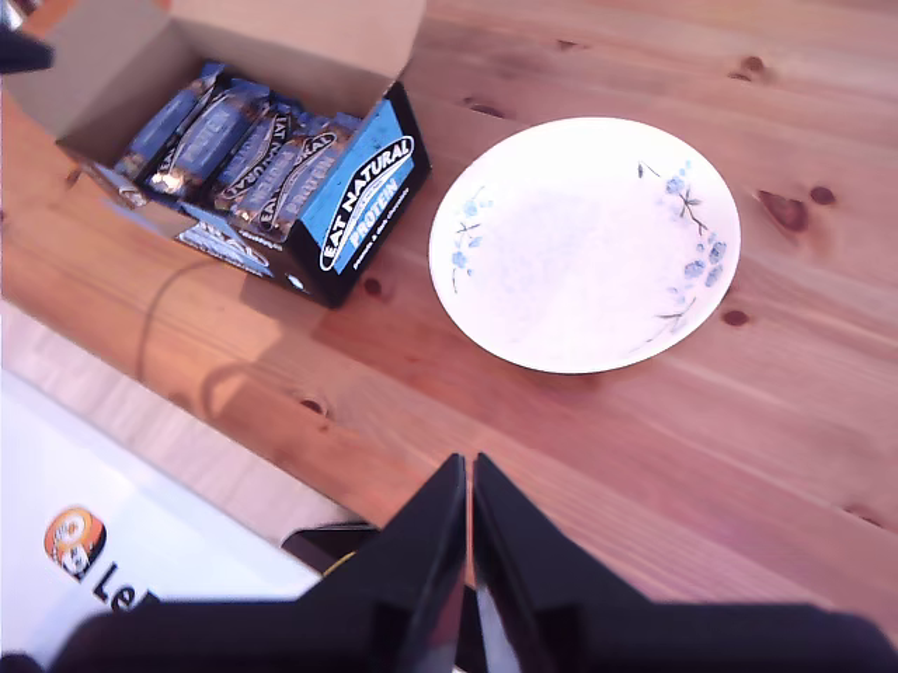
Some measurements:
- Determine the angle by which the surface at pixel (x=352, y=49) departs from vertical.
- approximately 57°
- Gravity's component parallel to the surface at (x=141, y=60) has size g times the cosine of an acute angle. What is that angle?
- approximately 7°
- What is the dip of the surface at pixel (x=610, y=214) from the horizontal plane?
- approximately 4°
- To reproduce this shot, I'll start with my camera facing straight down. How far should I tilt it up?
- approximately 30°
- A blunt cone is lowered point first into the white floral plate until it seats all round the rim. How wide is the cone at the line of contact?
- approximately 18 cm
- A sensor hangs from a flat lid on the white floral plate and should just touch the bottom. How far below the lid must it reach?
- approximately 3 cm
